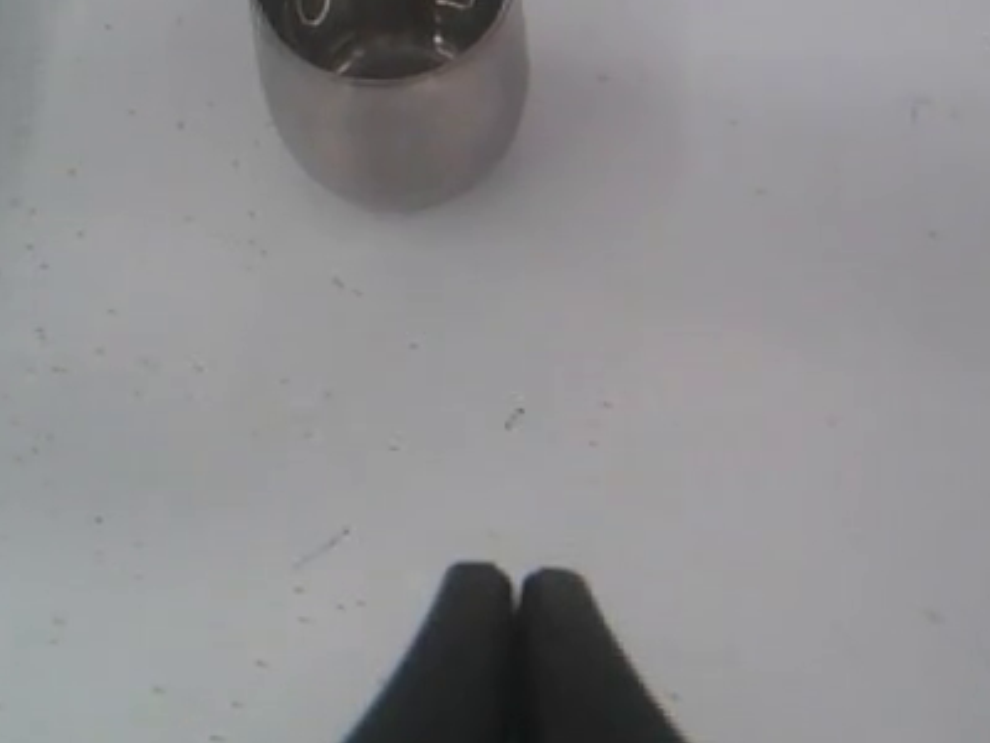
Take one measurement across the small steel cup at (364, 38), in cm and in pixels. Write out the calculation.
True size ≈ 6.5 cm
Opposite edges: (259, 52), (519, 20)
Size in pixels = √((519 - 259)² + (52 - 20)²) = 262 px
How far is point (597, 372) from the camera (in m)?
0.348
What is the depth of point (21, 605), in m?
0.324
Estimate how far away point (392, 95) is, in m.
0.300
